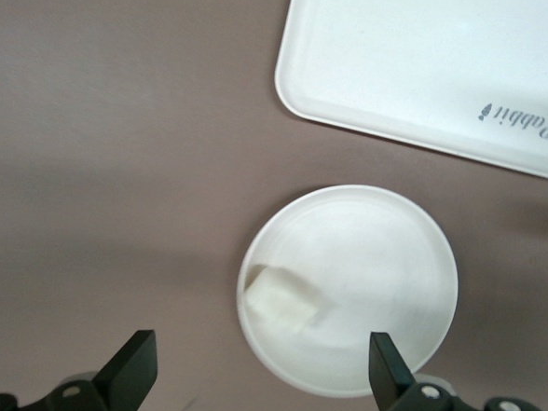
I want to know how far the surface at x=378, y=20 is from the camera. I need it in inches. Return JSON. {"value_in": 12.2}
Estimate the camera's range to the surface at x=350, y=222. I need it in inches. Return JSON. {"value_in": 12.9}
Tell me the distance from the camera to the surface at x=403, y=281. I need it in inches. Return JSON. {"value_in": 13.1}
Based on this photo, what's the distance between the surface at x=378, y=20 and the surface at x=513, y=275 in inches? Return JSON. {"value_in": 10.5}
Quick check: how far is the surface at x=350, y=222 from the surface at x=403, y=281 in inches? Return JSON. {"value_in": 3.0}
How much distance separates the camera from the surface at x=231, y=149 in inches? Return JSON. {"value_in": 12.9}
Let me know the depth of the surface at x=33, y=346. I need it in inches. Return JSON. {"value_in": 13.7}
